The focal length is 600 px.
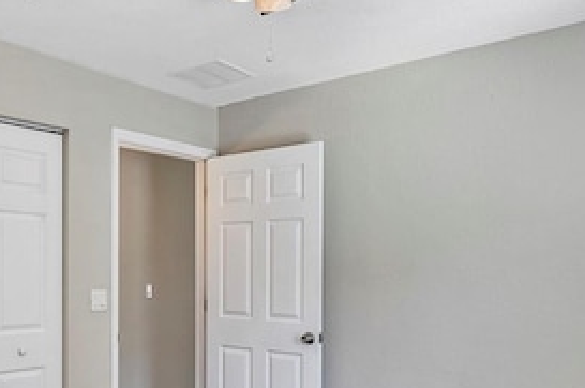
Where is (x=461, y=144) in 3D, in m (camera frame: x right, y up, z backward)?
(0.82, 0.23, -3.41)

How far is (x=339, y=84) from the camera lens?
3.78 m

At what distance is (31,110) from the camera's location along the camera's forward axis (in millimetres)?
2921

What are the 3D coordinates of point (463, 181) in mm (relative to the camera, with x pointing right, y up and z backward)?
(830, 42, -3376)

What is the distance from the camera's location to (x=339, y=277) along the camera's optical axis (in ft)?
12.0

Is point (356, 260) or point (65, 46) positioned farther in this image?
point (356, 260)

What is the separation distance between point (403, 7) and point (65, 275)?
6.69 ft

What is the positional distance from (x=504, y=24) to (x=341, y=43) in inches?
28.0

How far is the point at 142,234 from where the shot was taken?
15.9 feet

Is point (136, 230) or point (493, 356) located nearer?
point (493, 356)

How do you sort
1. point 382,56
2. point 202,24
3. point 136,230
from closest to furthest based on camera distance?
point 202,24 → point 382,56 → point 136,230

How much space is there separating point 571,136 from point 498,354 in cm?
106

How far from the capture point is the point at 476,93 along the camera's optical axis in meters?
3.40

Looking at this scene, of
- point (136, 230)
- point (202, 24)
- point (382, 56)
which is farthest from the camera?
point (136, 230)

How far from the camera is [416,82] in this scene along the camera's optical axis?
3.56 m

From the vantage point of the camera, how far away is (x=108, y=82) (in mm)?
3387

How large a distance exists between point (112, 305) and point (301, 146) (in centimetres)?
143

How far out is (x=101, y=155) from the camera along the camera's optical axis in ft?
10.8

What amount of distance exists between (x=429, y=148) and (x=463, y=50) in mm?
503

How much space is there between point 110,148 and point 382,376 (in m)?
1.99

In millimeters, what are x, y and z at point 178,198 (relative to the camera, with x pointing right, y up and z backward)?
(-990, -39, -5143)

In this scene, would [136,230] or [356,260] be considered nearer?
[356,260]

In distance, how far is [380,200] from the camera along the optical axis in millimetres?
3587
